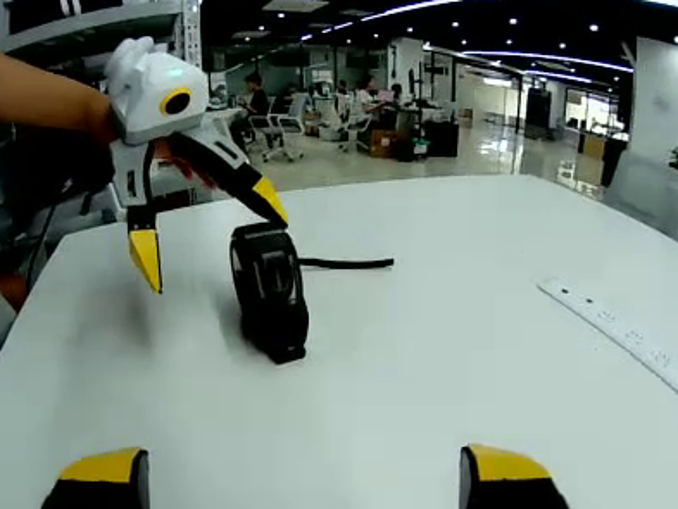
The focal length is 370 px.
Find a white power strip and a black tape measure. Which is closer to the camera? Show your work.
White power strip: at (549, 285), depth ≈ 36.2 cm
Black tape measure: at (261, 249), depth ≈ 26.2 cm
Depths: 26.2 < 36.2
Closer to the camera: black tape measure
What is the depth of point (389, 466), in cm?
19.1
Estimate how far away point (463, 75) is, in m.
4.975
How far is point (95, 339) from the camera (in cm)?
29.3
